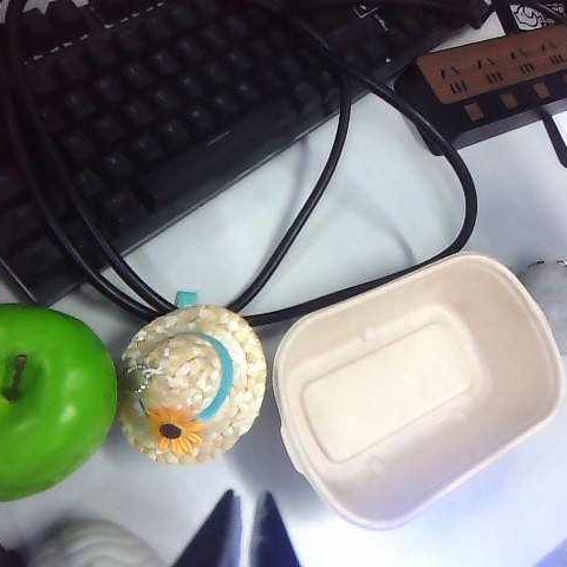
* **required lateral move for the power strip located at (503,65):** right
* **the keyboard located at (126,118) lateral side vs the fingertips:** left
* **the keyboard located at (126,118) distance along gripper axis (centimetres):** 24
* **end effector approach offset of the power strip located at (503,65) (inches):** 16
